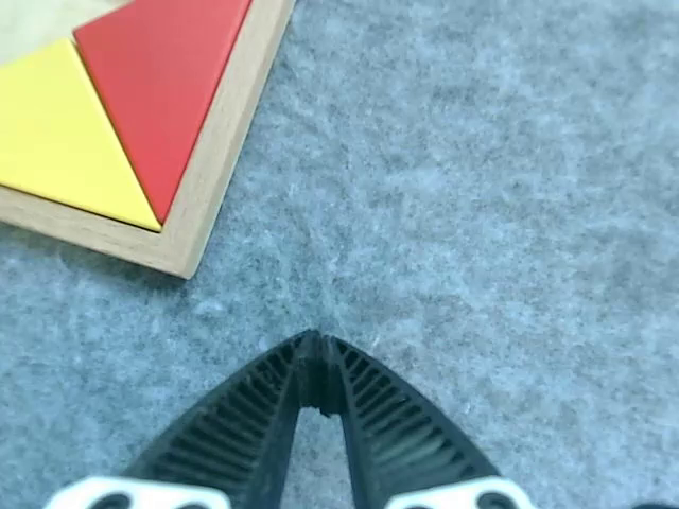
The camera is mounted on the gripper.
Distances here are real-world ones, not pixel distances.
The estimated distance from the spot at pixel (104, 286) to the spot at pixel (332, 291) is 7cm.
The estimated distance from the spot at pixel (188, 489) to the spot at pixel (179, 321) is 7cm.
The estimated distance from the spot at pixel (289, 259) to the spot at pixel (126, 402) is 6cm.
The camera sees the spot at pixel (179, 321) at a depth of 14cm.
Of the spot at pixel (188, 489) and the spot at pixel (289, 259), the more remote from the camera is the spot at pixel (289, 259).
